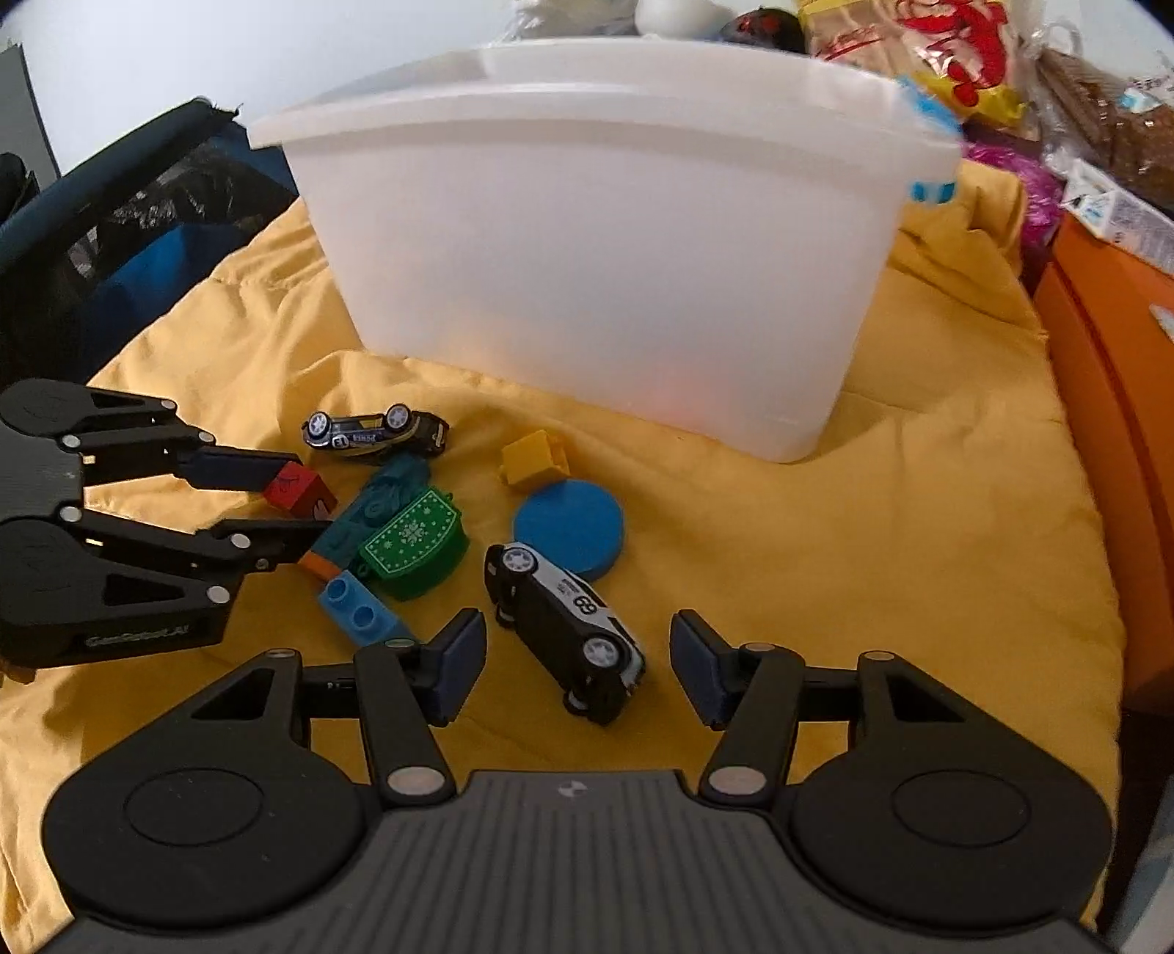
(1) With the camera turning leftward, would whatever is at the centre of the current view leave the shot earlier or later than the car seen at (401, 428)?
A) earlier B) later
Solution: A
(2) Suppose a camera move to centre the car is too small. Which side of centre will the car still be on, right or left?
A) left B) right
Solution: A
